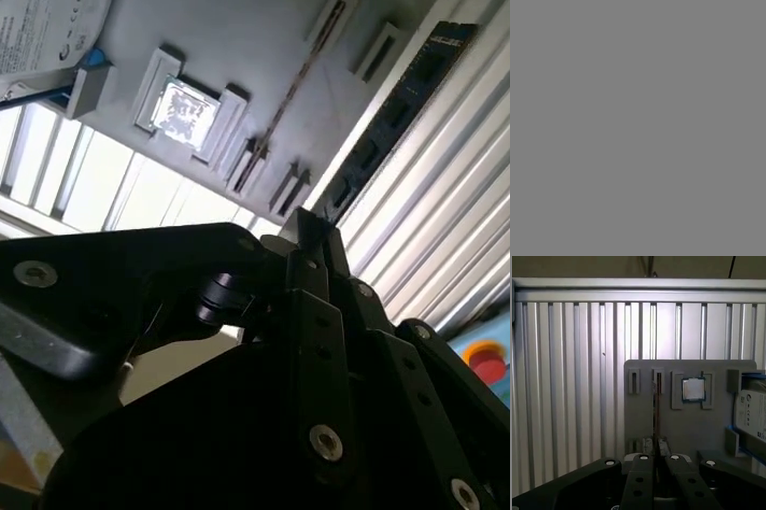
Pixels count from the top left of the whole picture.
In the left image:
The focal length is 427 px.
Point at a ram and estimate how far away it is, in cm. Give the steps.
Position in the image: (404, 113)
Endpoints: (322, 215), (459, 24)
Size in pixels = √((459 − 322)² + (215 − 24)²) = 235 px
Actual size ≈ 7.4 cm
Depth = focal length × actual size / size in pixels = 427 × 7.4 / 235 = 13.4 cm
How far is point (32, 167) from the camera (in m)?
0.316
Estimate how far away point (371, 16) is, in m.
0.263
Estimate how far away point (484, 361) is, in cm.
35.3
